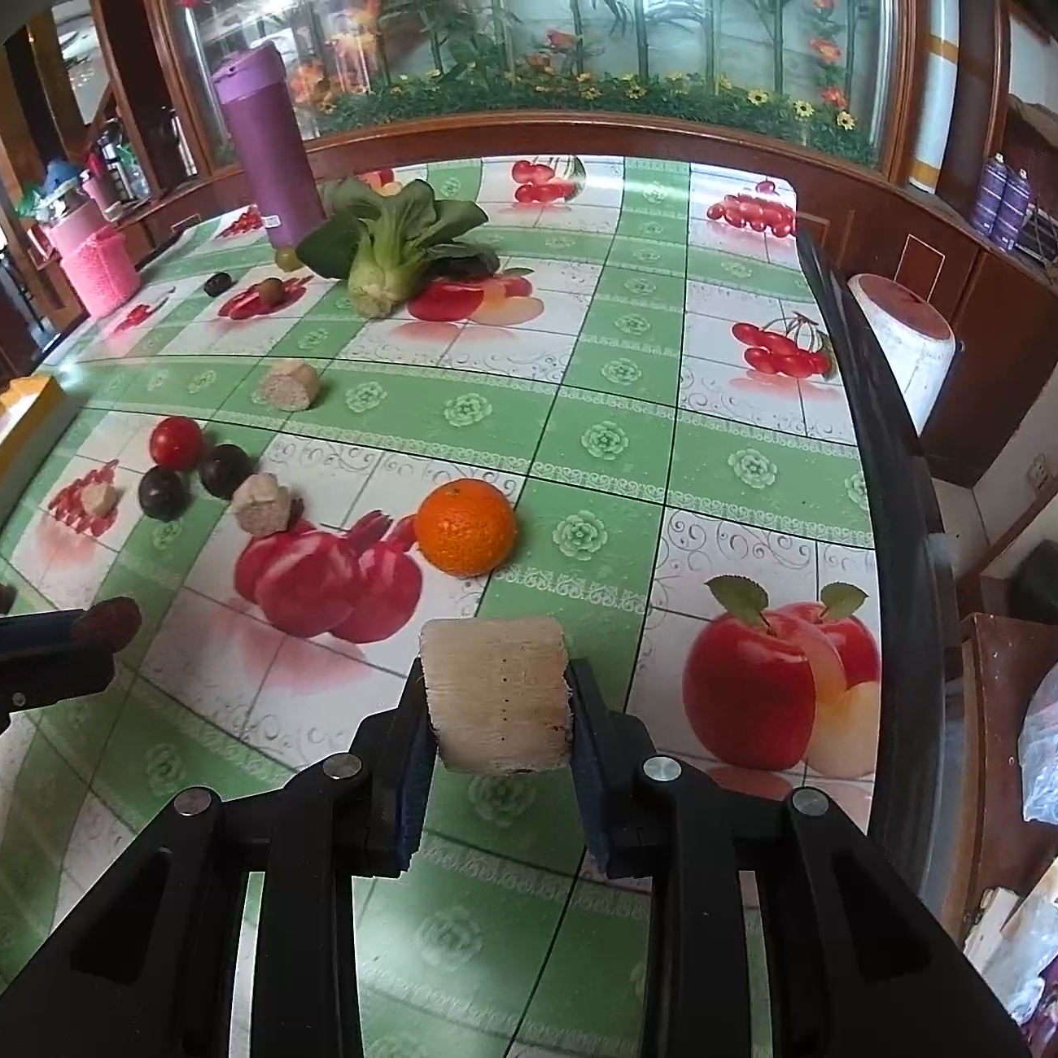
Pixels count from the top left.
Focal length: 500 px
Question: Tapping the purple flask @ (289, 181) on its left side as the camera sees it: will that move the purple flask away from the orange @ (465, 526)?
Answer: No.

Question: Which would a tape measure from the camera show a bigger reading for, the pale beige fruit chunk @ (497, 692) or the purple flask?
Answer: The purple flask.

Question: Which side edge of the image is the orange @ (465, 526) not nearer to than the purple flask, left or right?
Answer: Left.

